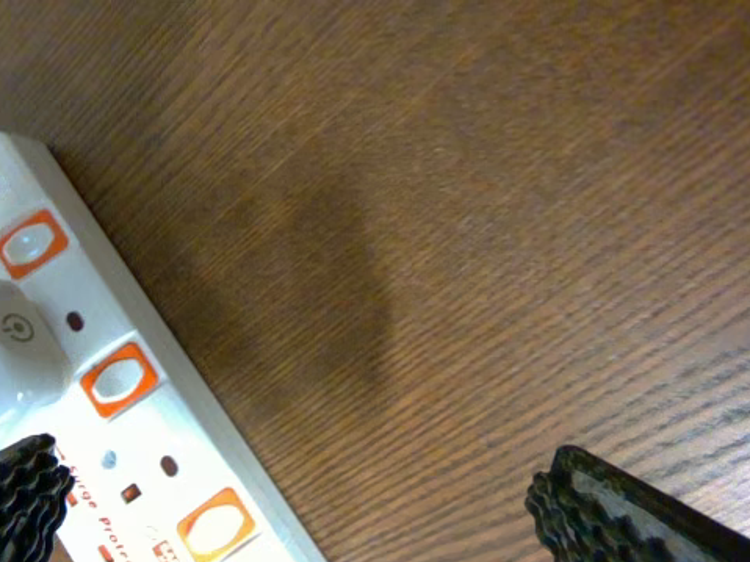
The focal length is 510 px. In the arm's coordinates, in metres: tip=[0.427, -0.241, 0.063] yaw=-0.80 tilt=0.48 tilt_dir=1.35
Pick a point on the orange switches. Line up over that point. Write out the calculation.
Orange switches: pixel (118, 381)
Where the gripper would land: (368, 384)
Error right in the picture ≈ -0.074 m
Error up in the picture ≈ 0.001 m
Picture right, in the arm's axes = (cos(yaw), sin(yaw)) = (cos(-0.80), sin(-0.80)) = (0.697, -0.717)
Picture up, in the arm's axes = (-sin(yaw), cos(yaw)) = (0.717, 0.697)
Move = error right * picture right + error up * picture up = -0.074 * (0.697, -0.717) + 0.001 * (0.717, 0.697) = (-0.051, 0.054) m
Goal = tip + move = (0.427, -0.241) + (-0.051, 0.054) = (0.376, -0.187) m
Distance to move = sqrt((-0.051)^2 + 0.054^2) = 0.074 m
Lined up already (within 0.02 m)? 0.074 >= 0.02, so no
